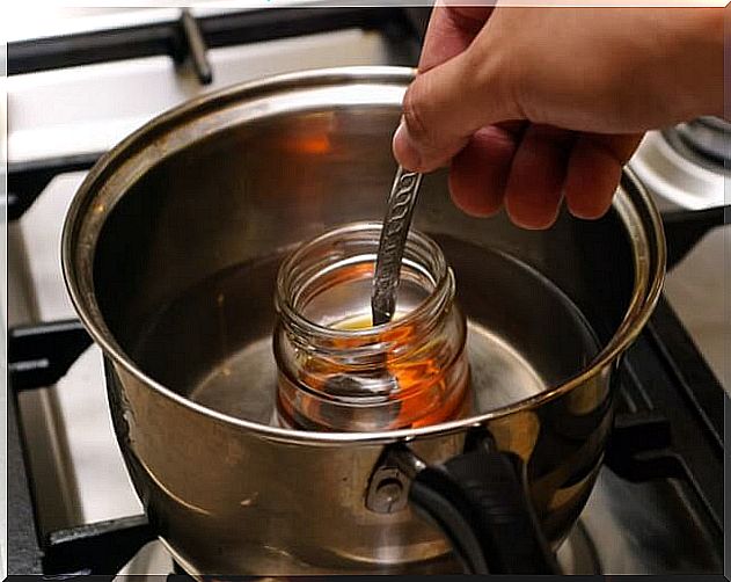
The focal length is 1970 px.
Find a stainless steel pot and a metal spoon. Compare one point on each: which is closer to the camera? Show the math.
Stainless steel pot: pixel (216, 327), depth ≈ 67.1 cm
Metal spoon: pixel (385, 282), depth ≈ 60.8 cm
Depths: 60.8 < 67.1
Closer: metal spoon
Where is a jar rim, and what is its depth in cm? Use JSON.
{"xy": [372, 330], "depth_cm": 57.2}
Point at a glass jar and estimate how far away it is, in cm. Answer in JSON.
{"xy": [364, 353], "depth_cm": 57.5}
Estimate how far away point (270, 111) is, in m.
0.65
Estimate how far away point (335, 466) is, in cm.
51.5
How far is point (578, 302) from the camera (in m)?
0.64
